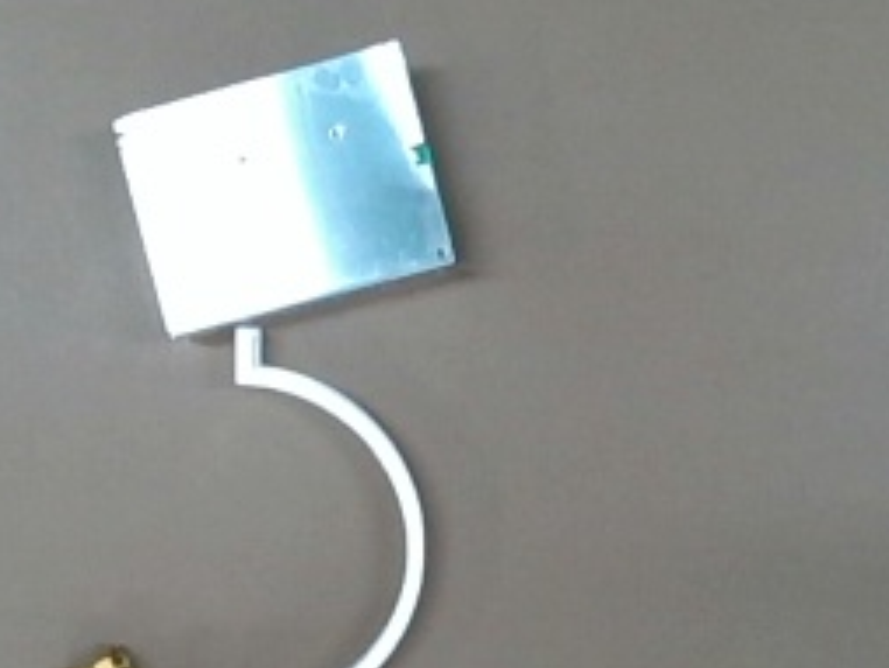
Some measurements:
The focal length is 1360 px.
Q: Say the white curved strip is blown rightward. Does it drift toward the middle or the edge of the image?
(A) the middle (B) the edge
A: (A) the middle
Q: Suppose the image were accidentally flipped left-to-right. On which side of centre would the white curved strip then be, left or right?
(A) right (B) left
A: (A) right
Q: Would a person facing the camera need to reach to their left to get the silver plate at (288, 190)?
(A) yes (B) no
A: (B) no
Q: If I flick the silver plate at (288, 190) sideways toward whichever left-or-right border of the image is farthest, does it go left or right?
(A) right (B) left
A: (A) right
